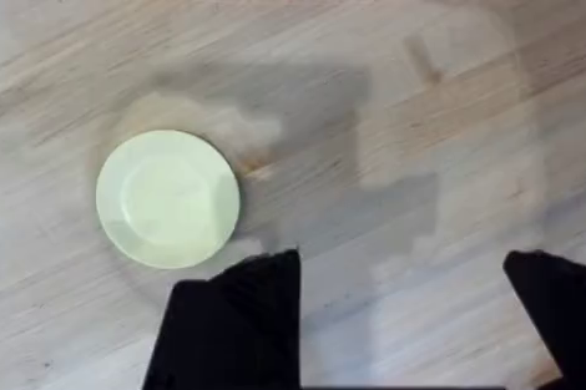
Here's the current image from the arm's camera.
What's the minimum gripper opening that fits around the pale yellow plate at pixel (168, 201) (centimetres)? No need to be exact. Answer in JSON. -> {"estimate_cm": 12}
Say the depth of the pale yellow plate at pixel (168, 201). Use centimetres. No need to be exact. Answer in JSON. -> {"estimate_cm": 38}
